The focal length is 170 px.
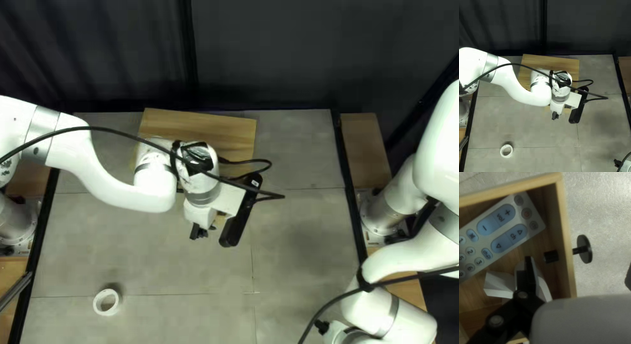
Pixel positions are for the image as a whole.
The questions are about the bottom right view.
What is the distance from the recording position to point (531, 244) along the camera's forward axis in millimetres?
198

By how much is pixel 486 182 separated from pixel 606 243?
8.88 inches

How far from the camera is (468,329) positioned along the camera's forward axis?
0.197m

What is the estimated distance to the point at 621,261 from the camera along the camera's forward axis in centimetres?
34.3

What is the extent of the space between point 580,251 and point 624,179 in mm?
169

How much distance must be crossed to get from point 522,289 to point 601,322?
0.053 m

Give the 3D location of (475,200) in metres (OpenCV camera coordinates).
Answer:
(-0.048, -0.040, 0.112)

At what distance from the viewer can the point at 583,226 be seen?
0.986 ft

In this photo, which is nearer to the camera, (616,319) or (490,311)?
(616,319)

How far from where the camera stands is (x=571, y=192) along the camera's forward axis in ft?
0.896

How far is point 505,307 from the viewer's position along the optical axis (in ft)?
0.333

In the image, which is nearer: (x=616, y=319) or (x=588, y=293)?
(x=616, y=319)

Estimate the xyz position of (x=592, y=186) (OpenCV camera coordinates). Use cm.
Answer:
(7.1, -10.9, 27.5)

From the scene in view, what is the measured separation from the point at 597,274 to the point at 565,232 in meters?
0.230

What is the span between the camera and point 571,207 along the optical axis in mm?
283

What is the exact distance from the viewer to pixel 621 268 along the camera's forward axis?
0.350 meters

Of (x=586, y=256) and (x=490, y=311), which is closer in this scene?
(x=586, y=256)
